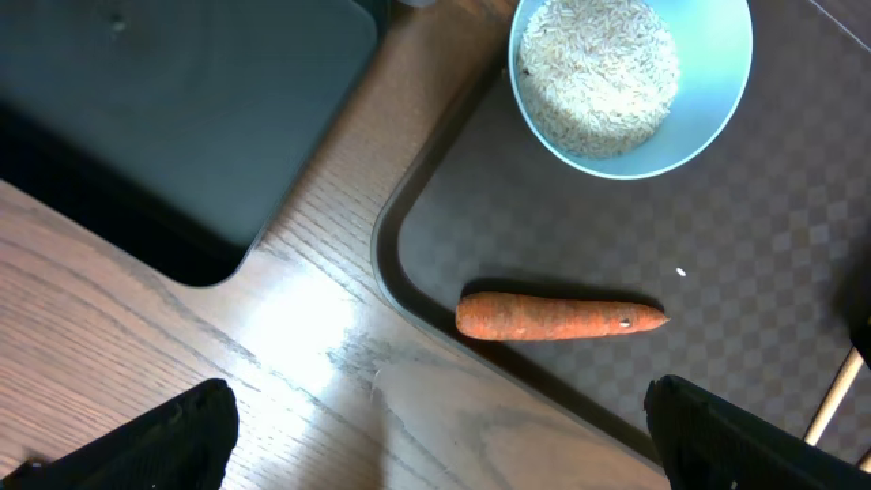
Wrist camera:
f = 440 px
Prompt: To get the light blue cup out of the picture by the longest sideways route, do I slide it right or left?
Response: left

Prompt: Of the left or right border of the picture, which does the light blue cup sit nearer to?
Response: right

